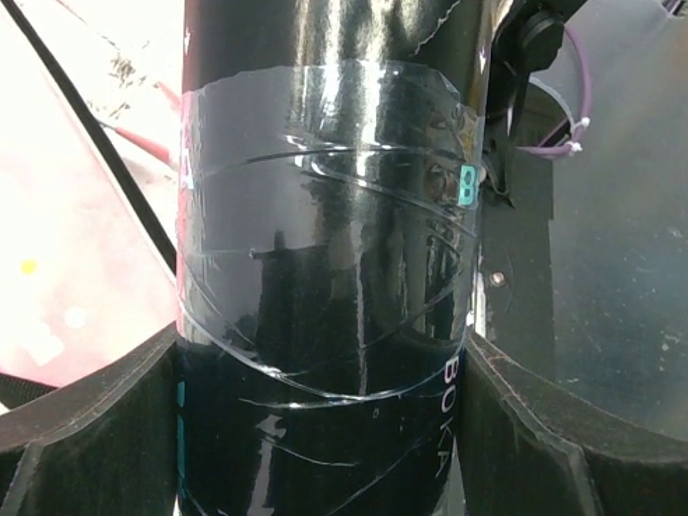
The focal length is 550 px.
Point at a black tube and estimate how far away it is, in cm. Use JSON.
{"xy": [334, 97], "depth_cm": 9.2}
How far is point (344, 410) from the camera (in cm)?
10.1
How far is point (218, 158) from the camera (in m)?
0.099
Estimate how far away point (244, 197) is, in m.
0.097
